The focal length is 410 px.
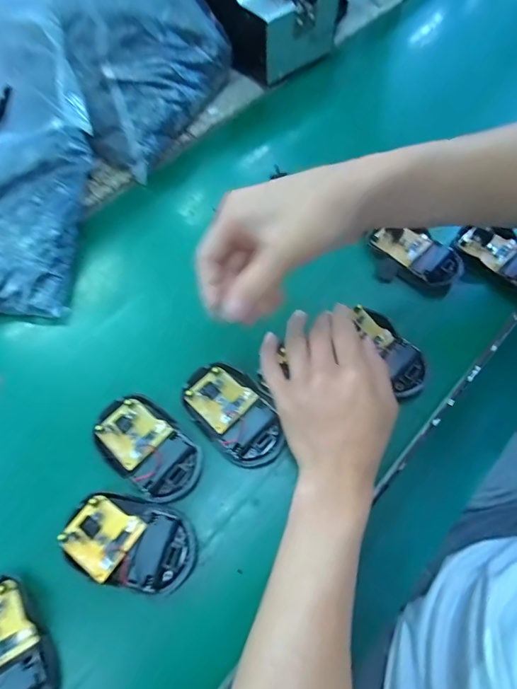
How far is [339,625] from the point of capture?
0.244 m

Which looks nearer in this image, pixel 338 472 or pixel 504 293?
pixel 338 472

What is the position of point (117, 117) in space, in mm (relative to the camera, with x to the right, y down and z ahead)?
(-156, -251, 448)

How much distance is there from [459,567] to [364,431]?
23.6 centimetres

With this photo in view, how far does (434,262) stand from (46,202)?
38.8 cm

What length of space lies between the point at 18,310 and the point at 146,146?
223 mm

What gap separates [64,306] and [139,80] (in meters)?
0.268

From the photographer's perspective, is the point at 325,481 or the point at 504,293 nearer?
the point at 325,481

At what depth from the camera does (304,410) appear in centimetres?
28.8

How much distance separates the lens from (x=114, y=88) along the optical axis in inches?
17.70

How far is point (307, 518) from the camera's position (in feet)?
0.890

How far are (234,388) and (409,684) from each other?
1.031 ft

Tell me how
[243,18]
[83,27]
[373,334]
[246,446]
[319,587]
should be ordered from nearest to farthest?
1. [319,587]
2. [246,446]
3. [373,334]
4. [83,27]
5. [243,18]

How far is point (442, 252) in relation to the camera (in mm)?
406

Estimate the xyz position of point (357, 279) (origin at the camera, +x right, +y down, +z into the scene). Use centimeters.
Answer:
(10.1, -6.6, 41.3)

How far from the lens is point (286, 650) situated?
0.235m

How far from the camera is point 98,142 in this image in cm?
46.5

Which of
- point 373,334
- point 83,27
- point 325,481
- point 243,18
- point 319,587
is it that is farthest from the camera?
point 243,18

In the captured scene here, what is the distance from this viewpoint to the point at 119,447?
0.328 metres

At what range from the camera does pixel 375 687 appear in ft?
1.257

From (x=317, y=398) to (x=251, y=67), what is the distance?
1.545 ft

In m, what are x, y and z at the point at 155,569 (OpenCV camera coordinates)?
(-0.073, 0.160, 0.288)

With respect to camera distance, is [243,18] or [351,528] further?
[243,18]
